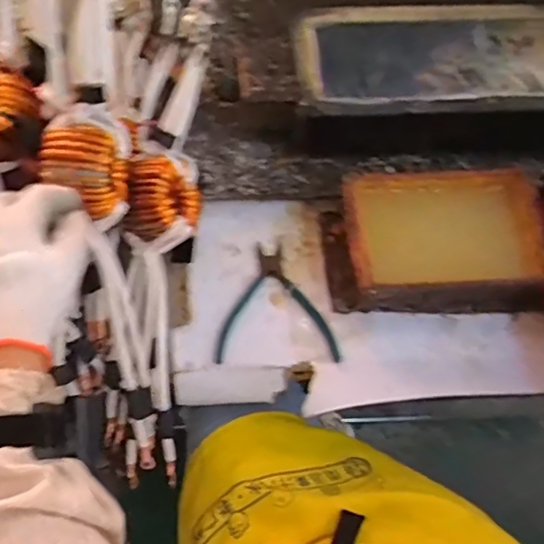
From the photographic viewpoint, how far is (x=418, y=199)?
2.152 feet

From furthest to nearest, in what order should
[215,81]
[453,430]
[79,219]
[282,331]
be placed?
[453,430] > [215,81] > [282,331] > [79,219]

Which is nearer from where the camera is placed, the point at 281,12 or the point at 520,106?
the point at 520,106

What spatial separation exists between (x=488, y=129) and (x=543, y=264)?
0.180 m

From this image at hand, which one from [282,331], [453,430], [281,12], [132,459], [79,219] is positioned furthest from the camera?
[453,430]

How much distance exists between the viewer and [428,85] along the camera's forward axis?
669 mm

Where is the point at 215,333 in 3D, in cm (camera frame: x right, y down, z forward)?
(-6.2, 6.7, 61.1)

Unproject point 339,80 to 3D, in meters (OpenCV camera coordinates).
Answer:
(0.071, -0.204, 0.665)

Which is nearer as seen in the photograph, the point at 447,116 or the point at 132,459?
the point at 132,459

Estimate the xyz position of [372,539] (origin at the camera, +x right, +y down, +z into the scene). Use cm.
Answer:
(9.1, 24.3, 50.7)

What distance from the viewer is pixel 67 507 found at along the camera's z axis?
12.63 inches

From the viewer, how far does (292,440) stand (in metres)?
0.646

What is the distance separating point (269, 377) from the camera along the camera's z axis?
0.603 m

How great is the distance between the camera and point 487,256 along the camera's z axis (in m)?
0.640

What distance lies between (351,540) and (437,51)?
1.738 ft

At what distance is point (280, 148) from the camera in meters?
0.714

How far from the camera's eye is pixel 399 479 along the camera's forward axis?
2.004 feet

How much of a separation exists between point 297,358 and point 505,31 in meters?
0.437

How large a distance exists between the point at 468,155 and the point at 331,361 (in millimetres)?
313

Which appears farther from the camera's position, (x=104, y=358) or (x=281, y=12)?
(x=281, y=12)

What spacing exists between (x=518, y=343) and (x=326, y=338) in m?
0.217

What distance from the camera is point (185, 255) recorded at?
61.6cm

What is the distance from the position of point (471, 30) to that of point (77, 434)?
0.609m
